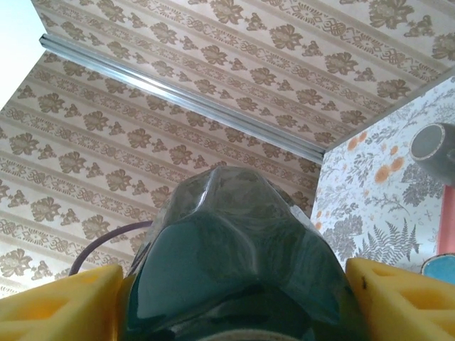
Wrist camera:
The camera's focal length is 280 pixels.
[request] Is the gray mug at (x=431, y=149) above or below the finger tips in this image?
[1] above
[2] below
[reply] 1
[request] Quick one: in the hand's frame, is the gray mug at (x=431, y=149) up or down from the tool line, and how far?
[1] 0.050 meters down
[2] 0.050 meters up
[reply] 1
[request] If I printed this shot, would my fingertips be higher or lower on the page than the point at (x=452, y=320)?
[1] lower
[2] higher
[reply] 2
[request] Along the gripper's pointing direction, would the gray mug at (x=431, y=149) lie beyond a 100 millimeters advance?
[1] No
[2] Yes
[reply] 2
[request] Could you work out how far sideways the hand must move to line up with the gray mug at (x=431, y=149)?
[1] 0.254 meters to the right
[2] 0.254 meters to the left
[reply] 1
